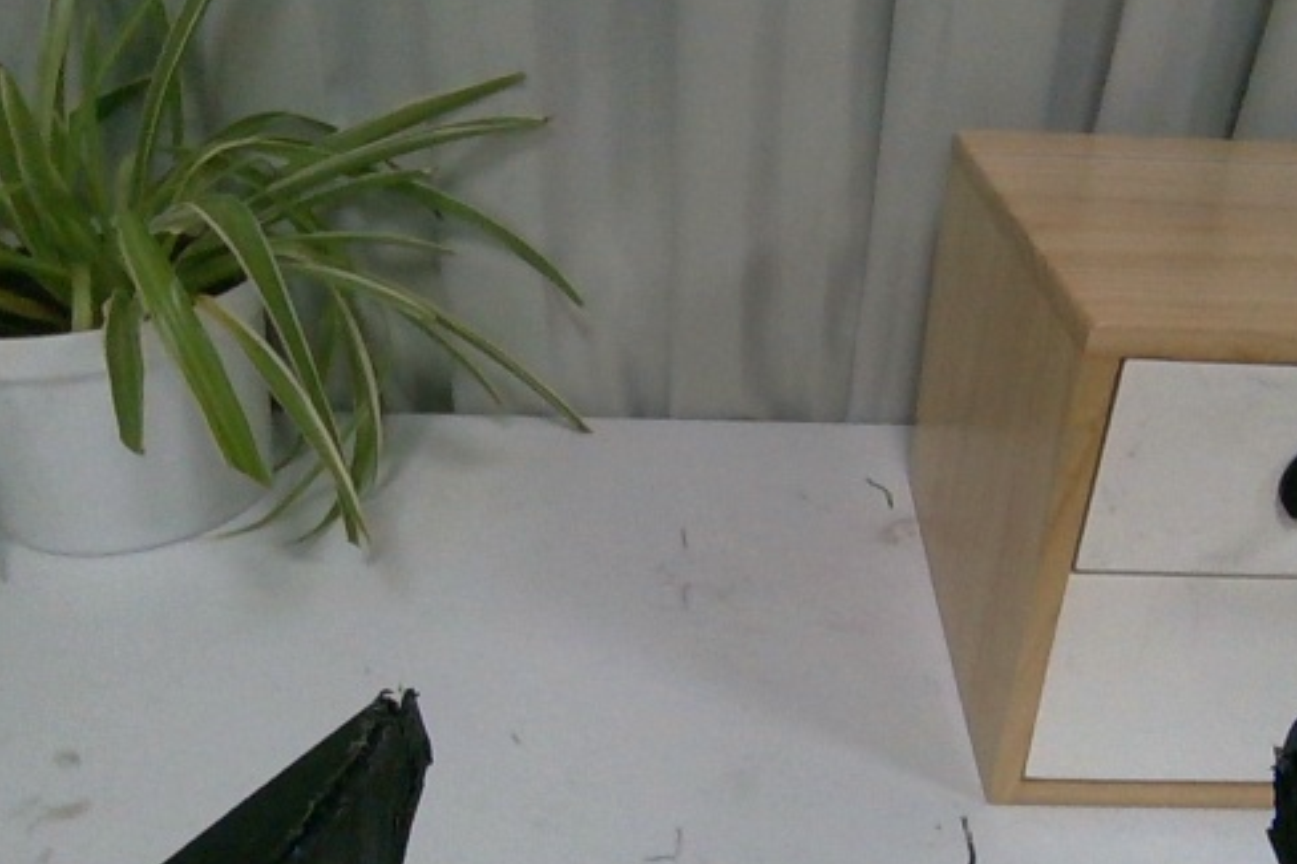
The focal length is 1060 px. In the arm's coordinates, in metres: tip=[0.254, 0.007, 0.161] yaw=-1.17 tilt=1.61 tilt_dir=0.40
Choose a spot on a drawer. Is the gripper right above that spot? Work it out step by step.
Drawer: at (1205, 455)
Spot straight below the gripper: below the picture
Error right in the picture ≈ 0.144 m
Error up in the picture ≈ 0.226 m
Picture right, in the arm's axes = (cos(yaw), sin(yaw)) = (cos(-1.17), sin(-1.17)) = (0.390, -0.921)
Picture up, in the arm's axes = (-sin(yaw), cos(yaw)) = (0.921, 0.390)
Move = error right · picture right + error up · picture up = 0.144 · (0.390, -0.921) + 0.226 · (0.921, 0.390) = (0.264, -0.044) m
Target = tip + move = (0.254, 0.007) + (0.264, -0.044) = (0.518, -0.037) m
Length of the move = √(0.264² + (-0.044)²) = 0.268 m
Lined up (within 0.02 m)? 0.268 ≥ 0.02, so no
